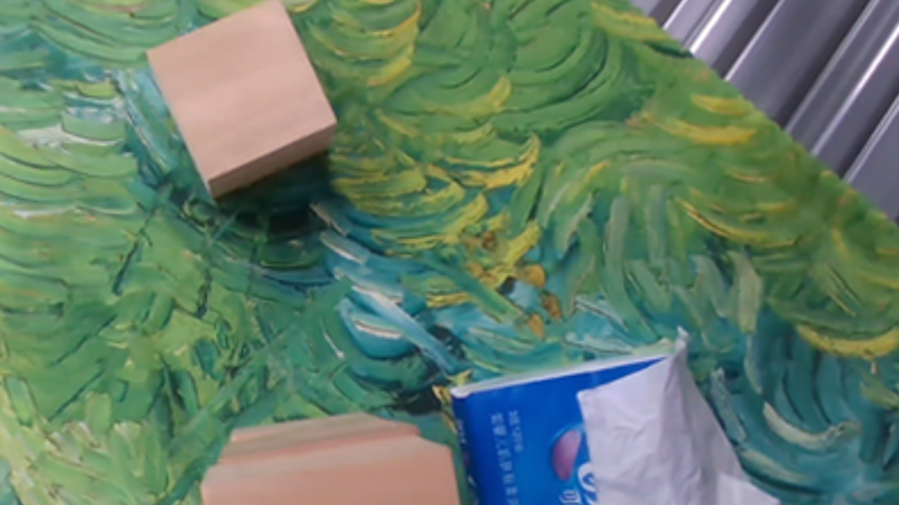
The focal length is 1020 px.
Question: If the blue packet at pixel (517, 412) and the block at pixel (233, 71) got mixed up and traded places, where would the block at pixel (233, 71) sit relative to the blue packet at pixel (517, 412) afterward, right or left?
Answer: right

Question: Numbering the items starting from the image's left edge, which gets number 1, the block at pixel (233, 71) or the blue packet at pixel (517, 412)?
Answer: the block

